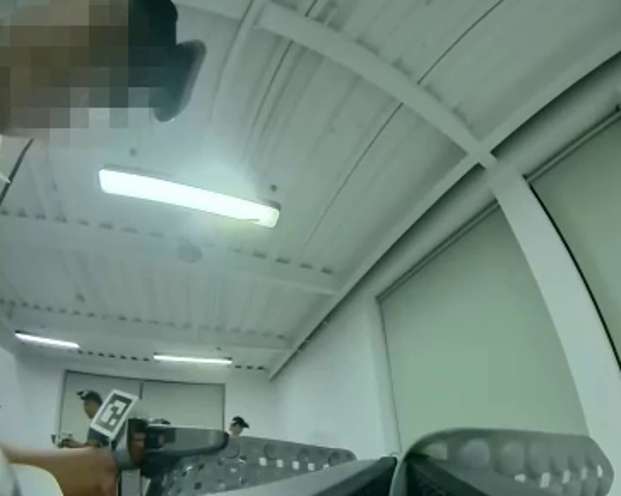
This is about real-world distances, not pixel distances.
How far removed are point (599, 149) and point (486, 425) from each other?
1.83m

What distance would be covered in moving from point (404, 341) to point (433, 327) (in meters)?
0.36

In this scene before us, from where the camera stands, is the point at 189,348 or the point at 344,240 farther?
the point at 189,348

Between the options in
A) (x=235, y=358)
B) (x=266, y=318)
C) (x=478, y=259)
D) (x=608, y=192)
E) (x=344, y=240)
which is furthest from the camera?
(x=235, y=358)

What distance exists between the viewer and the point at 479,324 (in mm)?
1323

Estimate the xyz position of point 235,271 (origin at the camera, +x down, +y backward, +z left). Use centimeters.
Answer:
(18.5, -241.0, 66.3)

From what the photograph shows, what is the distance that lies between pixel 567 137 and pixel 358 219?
1619mm

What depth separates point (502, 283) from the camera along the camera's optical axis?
1.27 metres

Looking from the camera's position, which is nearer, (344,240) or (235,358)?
(344,240)

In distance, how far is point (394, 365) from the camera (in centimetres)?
200.2

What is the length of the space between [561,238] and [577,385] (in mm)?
831

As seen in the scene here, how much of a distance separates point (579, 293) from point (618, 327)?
26.5cm

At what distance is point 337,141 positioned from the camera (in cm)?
172.8

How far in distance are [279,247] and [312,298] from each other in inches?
32.59

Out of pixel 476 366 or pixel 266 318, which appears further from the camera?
pixel 266 318

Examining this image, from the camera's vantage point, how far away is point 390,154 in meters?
1.74

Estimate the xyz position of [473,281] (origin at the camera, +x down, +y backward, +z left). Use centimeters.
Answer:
(18.1, -149.3, -106.8)

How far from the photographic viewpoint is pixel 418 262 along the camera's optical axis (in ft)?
6.78

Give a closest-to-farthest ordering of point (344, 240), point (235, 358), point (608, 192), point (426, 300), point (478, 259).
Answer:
point (608, 192) → point (478, 259) → point (426, 300) → point (344, 240) → point (235, 358)

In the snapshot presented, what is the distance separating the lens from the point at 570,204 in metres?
1.01

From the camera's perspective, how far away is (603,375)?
1.643 ft

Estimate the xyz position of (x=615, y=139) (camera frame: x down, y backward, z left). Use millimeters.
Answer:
(-804, -820, -1561)

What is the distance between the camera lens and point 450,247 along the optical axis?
180.9 cm
